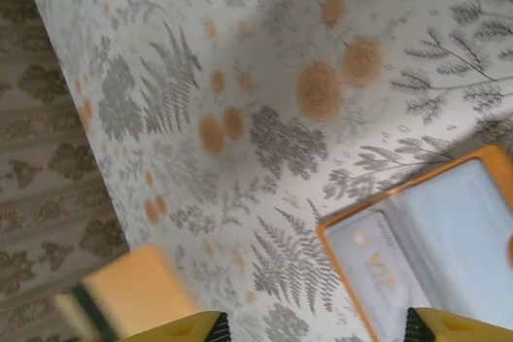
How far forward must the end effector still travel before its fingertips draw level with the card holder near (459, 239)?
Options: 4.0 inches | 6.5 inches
4.0 inches
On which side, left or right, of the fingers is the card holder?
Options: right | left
right
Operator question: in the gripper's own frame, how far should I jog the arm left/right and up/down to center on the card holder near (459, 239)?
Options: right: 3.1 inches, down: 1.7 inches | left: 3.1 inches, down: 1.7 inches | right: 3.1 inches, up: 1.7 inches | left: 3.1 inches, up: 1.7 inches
right: 3.1 inches, down: 1.7 inches
